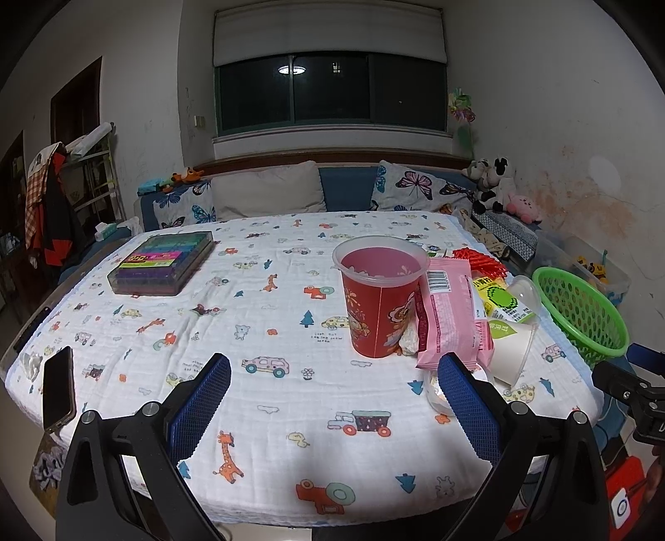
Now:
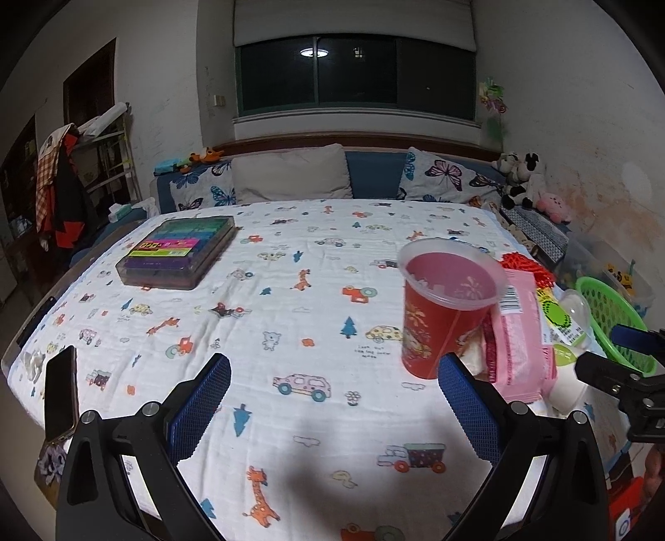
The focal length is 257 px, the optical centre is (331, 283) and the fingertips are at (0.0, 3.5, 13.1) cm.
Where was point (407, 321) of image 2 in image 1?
[347, 304]
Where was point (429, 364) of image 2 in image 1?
[371, 342]
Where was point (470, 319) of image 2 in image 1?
[396, 296]
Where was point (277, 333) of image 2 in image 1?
[247, 326]
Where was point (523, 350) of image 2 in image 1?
[451, 322]
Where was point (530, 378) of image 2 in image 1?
[460, 347]
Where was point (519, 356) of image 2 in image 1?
[447, 327]
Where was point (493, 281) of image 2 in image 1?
[419, 265]
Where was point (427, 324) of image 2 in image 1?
[359, 303]
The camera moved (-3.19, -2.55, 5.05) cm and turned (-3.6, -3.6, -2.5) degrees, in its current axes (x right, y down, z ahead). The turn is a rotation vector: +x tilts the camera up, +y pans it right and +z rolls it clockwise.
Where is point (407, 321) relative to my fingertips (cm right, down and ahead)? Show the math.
In image 1: (347, 304)
Lens distortion: too large to triangulate
Estimated depth ≈ 20.6 cm
Right of the camera ≈ 6.3 cm
Down from the camera ≈ 3.1 cm
From the fingertips = (right, down, depth) - fingertips = (6.3, 3.1, 20.6) - (0.0, 3.5, 13.1) = (6.3, -0.4, 7.5) cm
Is that point where the fingertips would close? no
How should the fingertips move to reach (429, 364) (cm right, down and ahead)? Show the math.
In image 1: (371, 342)
Lens distortion: too large to triangulate
Estimated depth ≈ 20.8 cm
Right of the camera ≈ 8.6 cm
Down from the camera ≈ 7.2 cm
From the fingertips = (right, down, depth) - fingertips = (8.6, 7.2, 20.8) - (0.0, 3.5, 13.1) = (8.6, 3.7, 7.7) cm
Is that point where the fingertips would close? no
